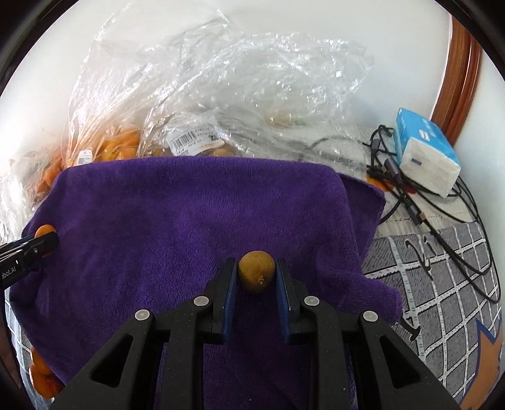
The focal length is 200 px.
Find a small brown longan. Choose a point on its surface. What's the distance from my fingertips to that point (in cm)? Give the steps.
Where the fingertips would meet: at (257, 268), depth ≈ 12.9 cm
Small brown longan: at (256, 271), depth ≈ 10.5 cm
Forward = object depth − fingertip depth = 10.5 − 12.9 = -2.4 cm
Right of the fingertips ≈ -0.1 cm
Down from the fingertips ≈ -0.5 cm
Distance = √(forward² + right² + down²) = √((-2.4)² + (-0.1)² + (-0.5)²) = 2.5 cm
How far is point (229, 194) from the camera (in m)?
0.158
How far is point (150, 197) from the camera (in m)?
0.166
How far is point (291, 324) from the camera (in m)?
0.068
